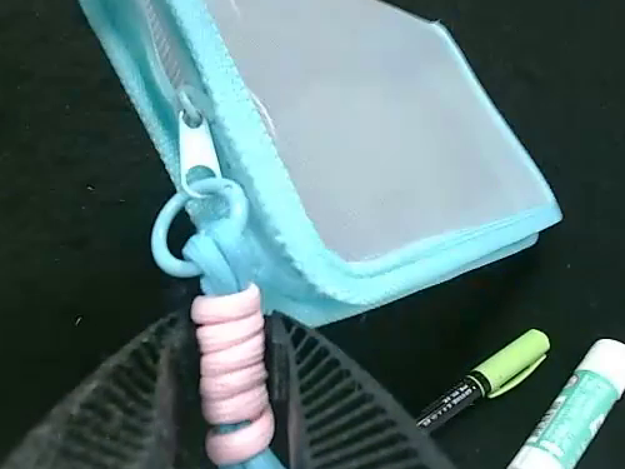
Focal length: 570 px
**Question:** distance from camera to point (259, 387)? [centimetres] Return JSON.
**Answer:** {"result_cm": 12.5}

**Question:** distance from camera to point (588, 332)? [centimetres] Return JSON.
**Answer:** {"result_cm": 28.7}

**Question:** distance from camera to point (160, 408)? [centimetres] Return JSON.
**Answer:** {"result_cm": 9.3}

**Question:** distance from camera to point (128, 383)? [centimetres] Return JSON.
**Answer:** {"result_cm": 9.6}

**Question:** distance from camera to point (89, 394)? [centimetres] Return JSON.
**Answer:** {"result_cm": 9.1}

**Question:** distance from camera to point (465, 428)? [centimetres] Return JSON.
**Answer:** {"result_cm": 25.1}

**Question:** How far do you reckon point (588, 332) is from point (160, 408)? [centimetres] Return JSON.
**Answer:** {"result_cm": 25.2}

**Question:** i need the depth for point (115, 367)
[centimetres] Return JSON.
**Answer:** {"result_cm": 9.8}

